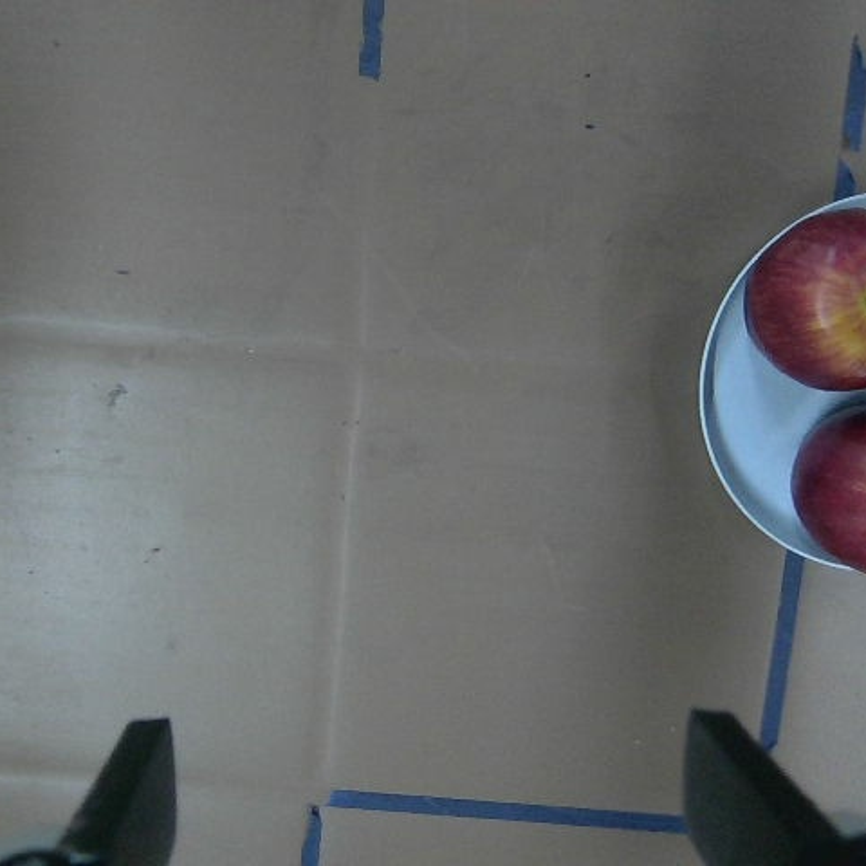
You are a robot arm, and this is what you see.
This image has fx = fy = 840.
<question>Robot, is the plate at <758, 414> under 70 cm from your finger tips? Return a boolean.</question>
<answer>True</answer>
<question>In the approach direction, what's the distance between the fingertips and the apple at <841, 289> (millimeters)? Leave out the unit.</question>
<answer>190</answer>
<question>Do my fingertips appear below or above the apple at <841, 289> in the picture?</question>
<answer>Below</answer>
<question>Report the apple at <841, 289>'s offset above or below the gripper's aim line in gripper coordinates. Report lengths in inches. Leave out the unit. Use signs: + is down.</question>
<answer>-3.9</answer>
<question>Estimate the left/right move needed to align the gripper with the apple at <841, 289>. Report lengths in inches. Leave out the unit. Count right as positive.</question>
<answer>+7.1</answer>
